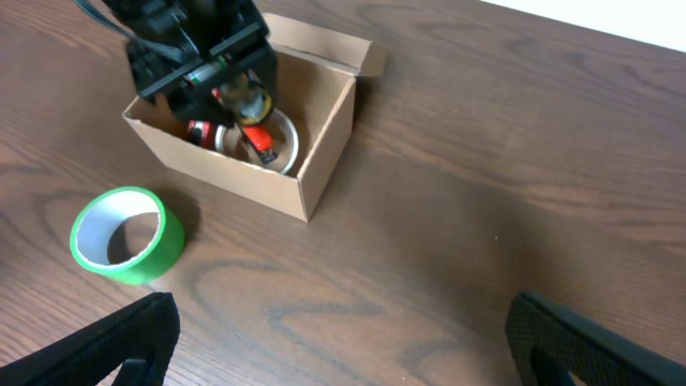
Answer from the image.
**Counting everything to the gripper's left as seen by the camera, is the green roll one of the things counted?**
yes

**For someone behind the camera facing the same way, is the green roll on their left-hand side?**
yes

